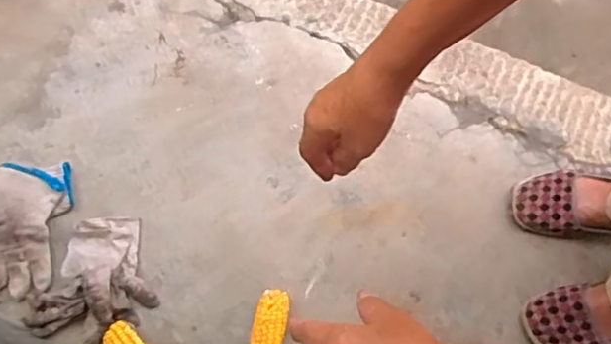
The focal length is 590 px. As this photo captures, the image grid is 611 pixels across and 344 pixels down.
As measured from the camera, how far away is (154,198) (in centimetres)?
81.3

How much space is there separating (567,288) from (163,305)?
519 millimetres

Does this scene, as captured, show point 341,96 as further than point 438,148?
No

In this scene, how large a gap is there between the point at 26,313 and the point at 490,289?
0.602m

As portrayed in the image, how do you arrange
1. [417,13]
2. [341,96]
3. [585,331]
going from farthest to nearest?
[585,331], [341,96], [417,13]

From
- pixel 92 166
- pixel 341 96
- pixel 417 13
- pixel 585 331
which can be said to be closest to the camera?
pixel 417 13

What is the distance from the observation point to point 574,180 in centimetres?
79.7

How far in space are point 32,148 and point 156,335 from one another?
318 mm

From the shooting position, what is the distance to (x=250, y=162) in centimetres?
83.3

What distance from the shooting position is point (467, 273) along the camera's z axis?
79.4cm

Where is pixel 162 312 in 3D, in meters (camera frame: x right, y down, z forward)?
(-0.185, 0.183, 0.765)

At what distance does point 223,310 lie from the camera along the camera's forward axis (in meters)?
0.766

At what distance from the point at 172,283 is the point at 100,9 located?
0.433m

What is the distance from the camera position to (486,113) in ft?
2.837

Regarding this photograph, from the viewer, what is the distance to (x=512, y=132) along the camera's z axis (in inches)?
33.83

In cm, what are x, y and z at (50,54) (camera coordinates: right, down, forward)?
(-37.8, -17.4, 87.7)

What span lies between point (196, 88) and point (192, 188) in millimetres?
152

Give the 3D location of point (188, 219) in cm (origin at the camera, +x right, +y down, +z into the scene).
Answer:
(-16.0, 6.6, 80.7)

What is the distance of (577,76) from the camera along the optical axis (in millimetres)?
1612

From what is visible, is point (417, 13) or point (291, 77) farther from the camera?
point (291, 77)

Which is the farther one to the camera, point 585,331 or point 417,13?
point 585,331

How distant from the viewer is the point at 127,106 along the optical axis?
0.856 metres

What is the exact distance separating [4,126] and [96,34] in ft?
0.618
